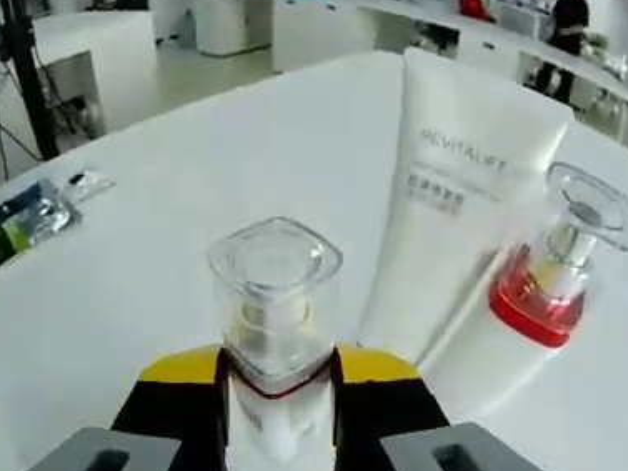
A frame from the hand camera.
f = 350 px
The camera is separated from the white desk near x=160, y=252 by 27 cm.
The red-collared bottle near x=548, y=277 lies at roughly 10 cm from the camera.
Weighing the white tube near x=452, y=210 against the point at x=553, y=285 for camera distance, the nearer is the point at x=553, y=285.
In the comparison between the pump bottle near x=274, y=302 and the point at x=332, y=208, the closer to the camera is the pump bottle near x=274, y=302.
